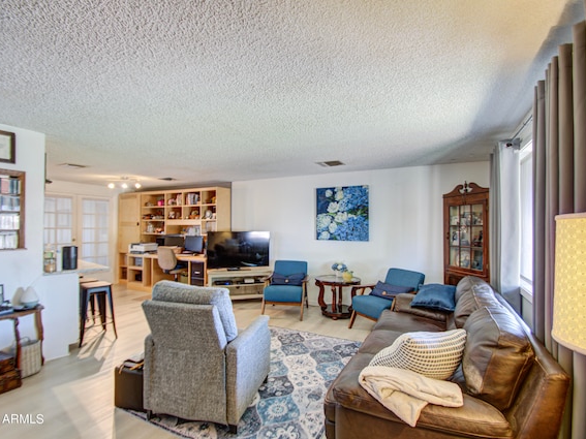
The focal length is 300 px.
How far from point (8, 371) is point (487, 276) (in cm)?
476

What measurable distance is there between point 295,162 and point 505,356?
3.45 m

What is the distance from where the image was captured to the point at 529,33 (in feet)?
4.50

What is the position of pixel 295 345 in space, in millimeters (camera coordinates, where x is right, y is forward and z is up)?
(27, 3481, -1450)

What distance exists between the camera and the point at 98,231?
22.7 ft

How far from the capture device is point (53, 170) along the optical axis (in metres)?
5.03

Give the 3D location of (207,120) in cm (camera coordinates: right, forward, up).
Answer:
(-73, 260, 85)

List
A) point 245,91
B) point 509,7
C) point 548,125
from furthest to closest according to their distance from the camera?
point 245,91 → point 548,125 → point 509,7

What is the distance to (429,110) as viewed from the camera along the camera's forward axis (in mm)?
2334

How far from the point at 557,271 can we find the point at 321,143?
2625 mm

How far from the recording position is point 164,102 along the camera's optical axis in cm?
223

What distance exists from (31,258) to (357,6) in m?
3.55

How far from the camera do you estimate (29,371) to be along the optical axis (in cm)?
281

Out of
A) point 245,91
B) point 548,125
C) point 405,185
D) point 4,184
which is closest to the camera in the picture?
point 548,125

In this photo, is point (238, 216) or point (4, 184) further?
point (238, 216)

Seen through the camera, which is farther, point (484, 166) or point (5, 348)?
point (484, 166)

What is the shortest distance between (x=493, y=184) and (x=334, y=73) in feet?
8.12

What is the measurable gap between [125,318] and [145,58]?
4038 mm

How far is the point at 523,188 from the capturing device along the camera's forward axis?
299 cm

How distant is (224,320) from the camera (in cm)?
208

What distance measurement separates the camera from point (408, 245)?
4611mm

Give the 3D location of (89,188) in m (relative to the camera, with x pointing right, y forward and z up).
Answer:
(-4.44, 6.73, 0.68)
